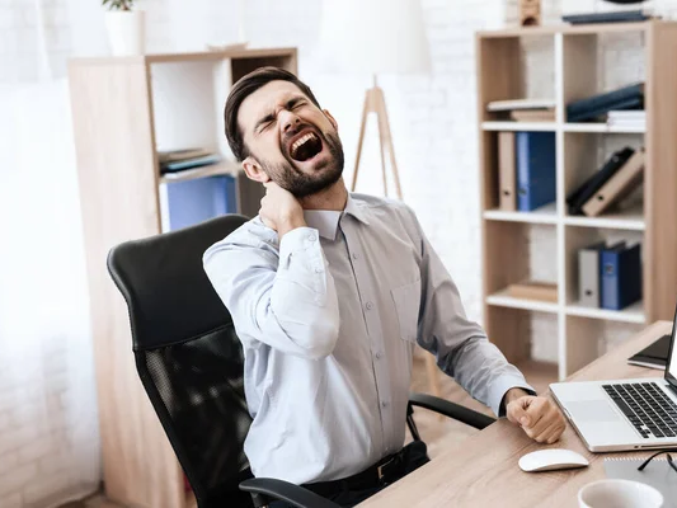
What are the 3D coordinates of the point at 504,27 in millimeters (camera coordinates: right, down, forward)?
(711, -969, 4160)

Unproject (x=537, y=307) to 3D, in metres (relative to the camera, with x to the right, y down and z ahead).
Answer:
(0.84, 0.23, 4.08)

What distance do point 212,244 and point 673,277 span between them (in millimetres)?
2312

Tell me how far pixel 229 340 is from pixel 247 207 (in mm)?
1686

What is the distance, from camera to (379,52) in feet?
11.8

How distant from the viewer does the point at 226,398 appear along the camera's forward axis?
207cm

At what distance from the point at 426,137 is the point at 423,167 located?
0.14m

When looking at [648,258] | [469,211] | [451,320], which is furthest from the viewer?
[469,211]

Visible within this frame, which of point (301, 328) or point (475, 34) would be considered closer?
point (301, 328)

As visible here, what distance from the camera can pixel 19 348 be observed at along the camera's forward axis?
324cm

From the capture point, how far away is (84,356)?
135 inches

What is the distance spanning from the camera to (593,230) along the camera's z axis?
13.6ft

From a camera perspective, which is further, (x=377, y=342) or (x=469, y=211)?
(x=469, y=211)

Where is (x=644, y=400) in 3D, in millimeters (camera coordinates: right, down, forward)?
(597, 286, 1896)

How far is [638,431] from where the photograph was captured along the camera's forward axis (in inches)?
68.9

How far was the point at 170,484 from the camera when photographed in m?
3.26

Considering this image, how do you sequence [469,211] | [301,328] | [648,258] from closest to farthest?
1. [301,328]
2. [648,258]
3. [469,211]

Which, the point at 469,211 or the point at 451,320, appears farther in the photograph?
the point at 469,211

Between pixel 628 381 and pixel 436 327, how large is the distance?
16.5 inches

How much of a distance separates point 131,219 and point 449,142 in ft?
5.85

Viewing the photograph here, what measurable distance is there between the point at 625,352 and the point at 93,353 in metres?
1.94

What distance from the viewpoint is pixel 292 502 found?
5.52 feet

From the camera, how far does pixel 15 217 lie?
3176mm
